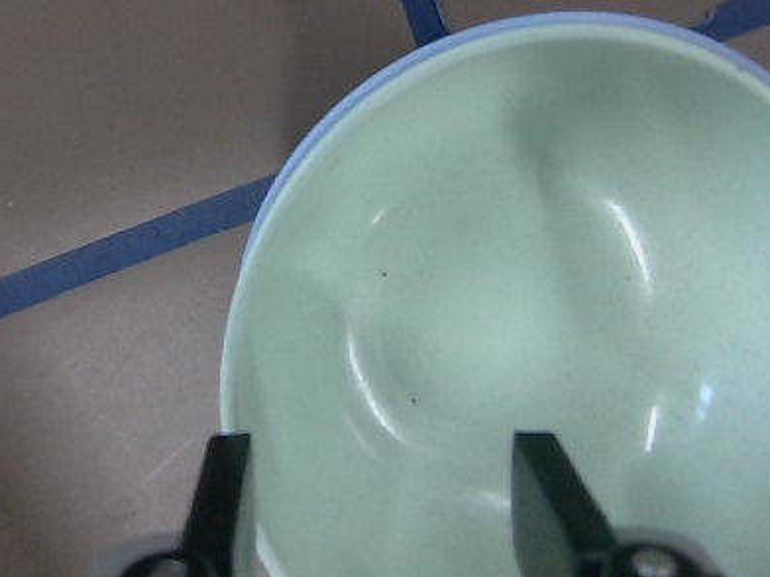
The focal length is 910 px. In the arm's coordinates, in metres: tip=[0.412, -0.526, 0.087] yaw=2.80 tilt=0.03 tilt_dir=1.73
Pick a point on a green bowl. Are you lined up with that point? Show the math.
Green bowl: at (578, 226)
Going straight down, the gripper lands at: (356, 343)
Gap right in the image: about 0.059 m
Gap up in the image: about 0.026 m
Image right, in the arm's axes = (cos(yaw), sin(yaw)) = (cos(2.80), sin(2.80)) = (-0.942, 0.335)
Image up, in the arm's axes = (-sin(yaw), cos(yaw)) = (-0.335, -0.942)
Move = gap right * image right + gap up * image up = 0.059 * (-0.942, 0.335) + 0.026 * (-0.335, -0.942) = (-0.064, -0.005) m
Target = tip + move = (0.412, -0.526) + (-0.064, -0.005) = (0.348, -0.531) m
Length of the move = sqrt((-0.064)^2 + (-0.005)^2) = 0.064 m
Lined up (within 0.02 m)? 0.064 >= 0.02, so no
